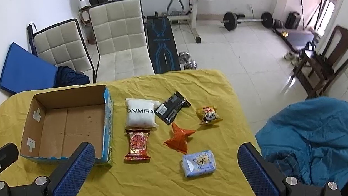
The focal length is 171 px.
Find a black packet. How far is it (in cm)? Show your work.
Pixel: (172, 110)
Edge pixels: (160, 119), (183, 96)
Size in pixels = √((183 - 160)² + (119 - 96)²) = 33 px
True size ≈ 12.4 cm
Depth = focal length · true size / size in pixels = 171 · 12.4 / 33 = 64.3 cm
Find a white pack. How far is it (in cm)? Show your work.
Pixel: (140, 115)
Edge pixels: (141, 128), (143, 99)
Size in pixels = √((143 - 141)² + (128 - 99)²) = 29 px
True size ≈ 10.5 cm
Depth = focal length · true size / size in pixels = 171 · 10.5 / 29 = 61.9 cm
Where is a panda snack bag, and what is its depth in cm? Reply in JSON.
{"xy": [208, 116], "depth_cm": 57.0}
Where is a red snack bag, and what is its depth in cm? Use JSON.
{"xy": [137, 145], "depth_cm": 53.8}
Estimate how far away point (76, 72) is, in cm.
114.3
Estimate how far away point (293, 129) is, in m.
0.75
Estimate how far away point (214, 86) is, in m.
0.69
